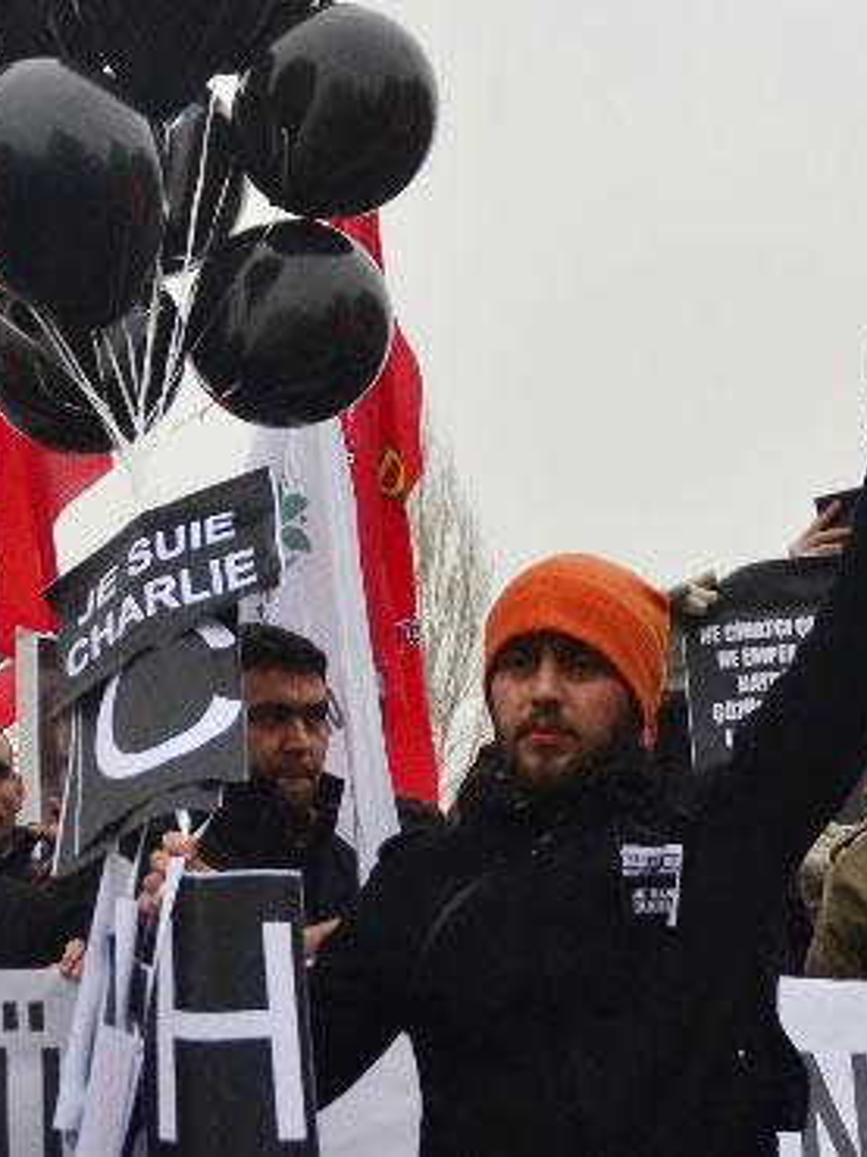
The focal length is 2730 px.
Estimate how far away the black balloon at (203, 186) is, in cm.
562.9
